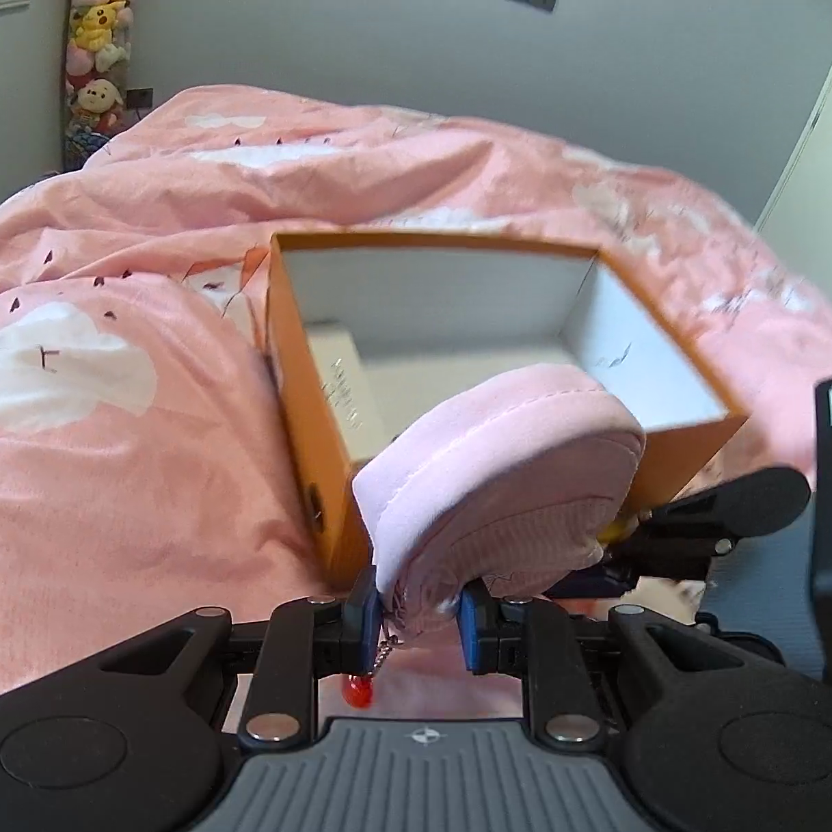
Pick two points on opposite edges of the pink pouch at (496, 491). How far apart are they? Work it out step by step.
Real size ~ 6.5 cm
Edge pixels: (370, 536), (644, 439)
Apparent size = sqrt((644 - 370)**2 + (536 - 439)**2) = 291 px
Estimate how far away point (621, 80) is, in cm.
148.9
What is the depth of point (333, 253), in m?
0.331
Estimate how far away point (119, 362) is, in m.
0.240
